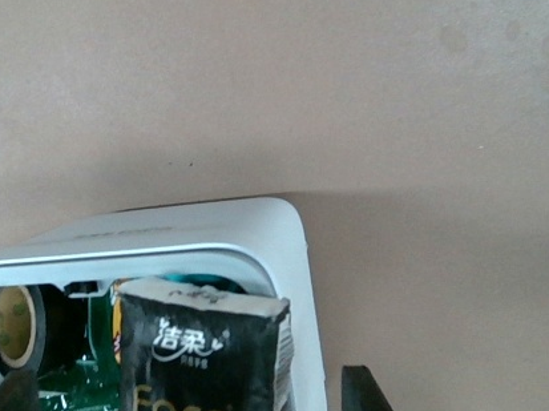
the black packet seen at (201,401) distance from fingertips (millimetres): 8
